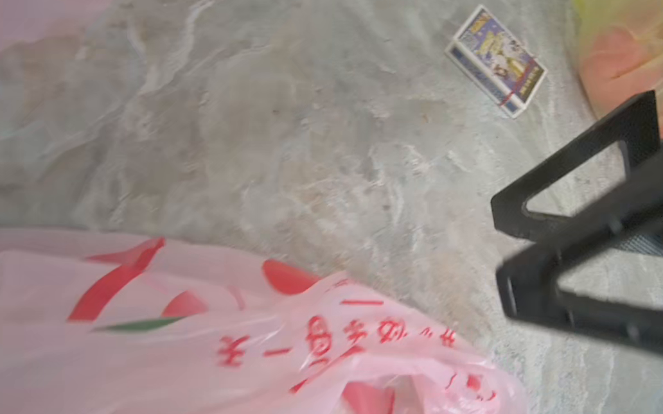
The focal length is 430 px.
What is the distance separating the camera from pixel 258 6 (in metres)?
0.33

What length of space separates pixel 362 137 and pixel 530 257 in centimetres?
21.5

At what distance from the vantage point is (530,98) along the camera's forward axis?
37.8 centimetres

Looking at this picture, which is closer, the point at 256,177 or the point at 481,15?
the point at 256,177

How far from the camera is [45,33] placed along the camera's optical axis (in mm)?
281

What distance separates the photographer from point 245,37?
32.2 centimetres

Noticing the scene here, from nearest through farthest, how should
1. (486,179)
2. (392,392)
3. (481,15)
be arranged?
1. (392,392)
2. (486,179)
3. (481,15)

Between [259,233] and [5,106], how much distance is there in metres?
0.14

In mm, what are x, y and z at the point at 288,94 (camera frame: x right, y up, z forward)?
(-27, 74, 316)

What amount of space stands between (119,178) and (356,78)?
0.17 m

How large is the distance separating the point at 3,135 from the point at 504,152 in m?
0.33

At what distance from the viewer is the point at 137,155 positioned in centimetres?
28.0

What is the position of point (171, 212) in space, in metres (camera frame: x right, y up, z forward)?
(-0.088, -0.003, 0.274)

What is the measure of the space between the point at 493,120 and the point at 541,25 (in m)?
0.14

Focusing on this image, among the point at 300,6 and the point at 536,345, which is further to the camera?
the point at 300,6

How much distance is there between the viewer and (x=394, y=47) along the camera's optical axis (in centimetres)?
35.4

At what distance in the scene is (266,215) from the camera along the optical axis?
11.29 inches

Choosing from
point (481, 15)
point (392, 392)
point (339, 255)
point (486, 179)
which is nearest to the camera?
point (392, 392)

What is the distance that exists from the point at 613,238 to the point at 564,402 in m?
0.26

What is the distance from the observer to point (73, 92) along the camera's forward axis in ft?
0.93

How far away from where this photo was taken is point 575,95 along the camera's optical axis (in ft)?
1.31

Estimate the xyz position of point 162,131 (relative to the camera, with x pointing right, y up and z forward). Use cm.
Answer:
(-9.7, 4.2, 28.7)

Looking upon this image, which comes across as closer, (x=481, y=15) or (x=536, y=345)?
(x=536, y=345)
